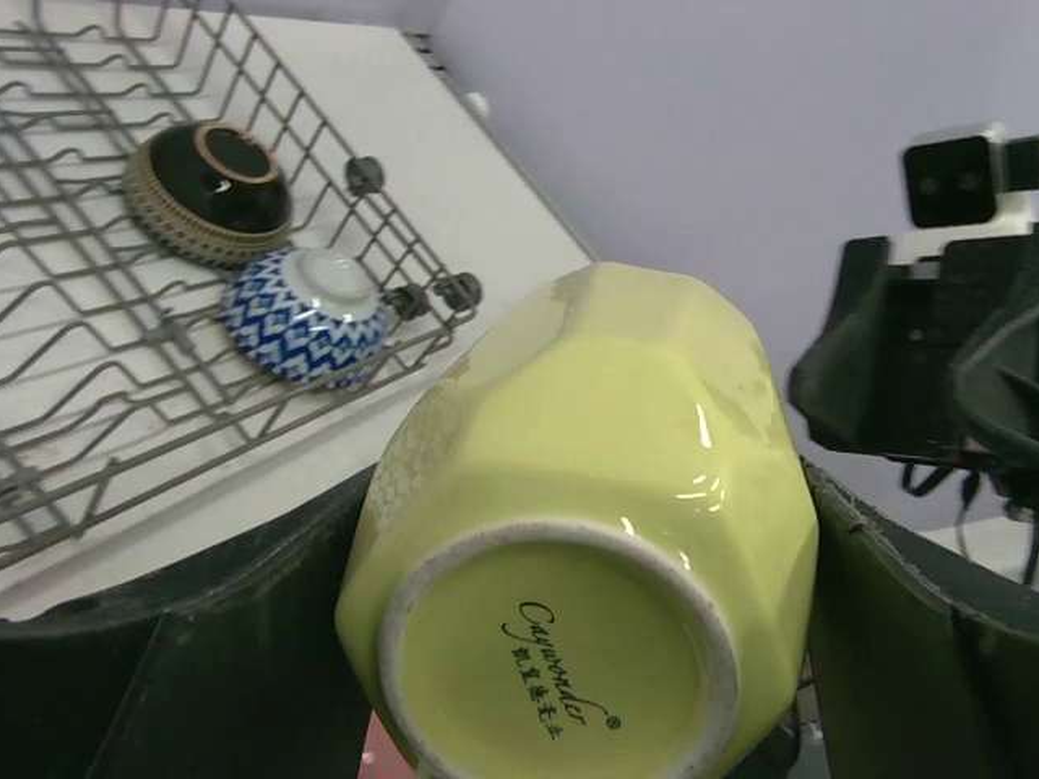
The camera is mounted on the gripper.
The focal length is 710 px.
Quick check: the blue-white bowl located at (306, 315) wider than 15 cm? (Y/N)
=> N
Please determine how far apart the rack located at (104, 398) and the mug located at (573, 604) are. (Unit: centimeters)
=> around 43.3 cm
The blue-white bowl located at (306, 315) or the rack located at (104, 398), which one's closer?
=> the rack
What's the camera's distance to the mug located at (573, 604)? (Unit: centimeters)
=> around 8.8 cm
